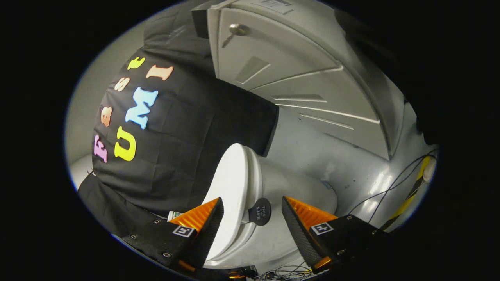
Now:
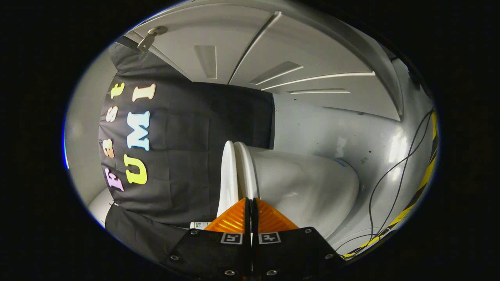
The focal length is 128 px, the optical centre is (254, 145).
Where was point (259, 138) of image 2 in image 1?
[255, 146]
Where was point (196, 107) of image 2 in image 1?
[205, 101]
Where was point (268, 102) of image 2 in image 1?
[273, 114]
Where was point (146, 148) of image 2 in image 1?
[142, 126]
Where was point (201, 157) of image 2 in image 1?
[193, 150]
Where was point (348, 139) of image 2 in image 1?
[337, 167]
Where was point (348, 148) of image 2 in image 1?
[335, 174]
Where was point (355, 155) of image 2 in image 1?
[340, 181]
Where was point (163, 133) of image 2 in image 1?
[164, 116]
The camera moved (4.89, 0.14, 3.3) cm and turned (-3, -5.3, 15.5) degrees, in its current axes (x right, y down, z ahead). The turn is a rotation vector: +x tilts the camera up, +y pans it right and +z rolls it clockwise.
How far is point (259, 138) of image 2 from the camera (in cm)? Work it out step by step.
Match in image 1: (255, 146)
Lens distortion: small
Corrected for the turn = (255, 146) rotated by (3, 5.3, -15.5) degrees = (266, 137)
Shift in x = 266 - 259 = 7 px, too small to triangulate
Depth ≈ 106.5 cm
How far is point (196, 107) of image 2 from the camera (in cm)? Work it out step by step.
Match in image 1: (205, 101)
Lens distortion: too large to triangulate
Depth ≈ 89.2 cm
